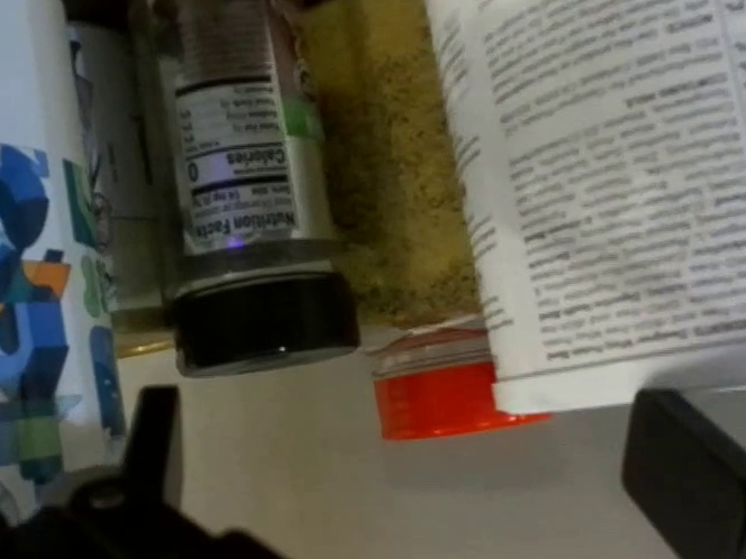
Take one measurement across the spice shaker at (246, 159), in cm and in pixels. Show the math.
Real size ≈ 4.5 cm
Edge pixels: (168, 172), (320, 148)
Size in pixels = √((320 − 168)² + (172 − 148)²) = 154 px
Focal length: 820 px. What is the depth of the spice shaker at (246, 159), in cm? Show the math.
Depth = focal length × real size ÷ size in pixels = 820 × 4.5 ÷ 154 = 24.0 cm
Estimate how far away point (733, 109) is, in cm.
15.7
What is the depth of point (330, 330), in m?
0.237
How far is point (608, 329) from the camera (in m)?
0.167
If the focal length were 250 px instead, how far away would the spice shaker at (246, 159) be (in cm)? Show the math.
Depth = focal length × real size ÷ size in pixels = 250 × 4.5 ÷ 154 = 7.3 cm
